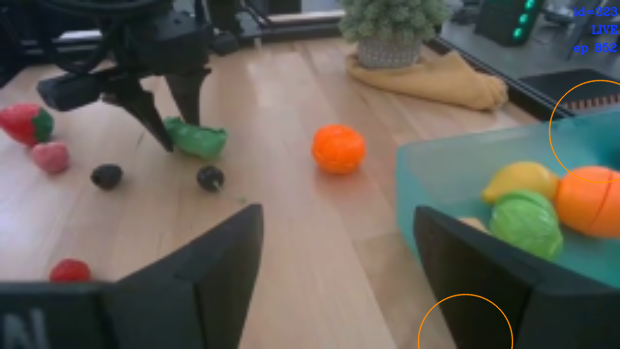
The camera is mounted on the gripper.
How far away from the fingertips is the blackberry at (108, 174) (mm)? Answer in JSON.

{"value_mm": 276}

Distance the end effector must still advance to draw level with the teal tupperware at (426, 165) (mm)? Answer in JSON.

{"value_mm": 144}

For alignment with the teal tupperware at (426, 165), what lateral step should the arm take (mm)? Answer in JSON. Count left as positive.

{"left_mm": -84}

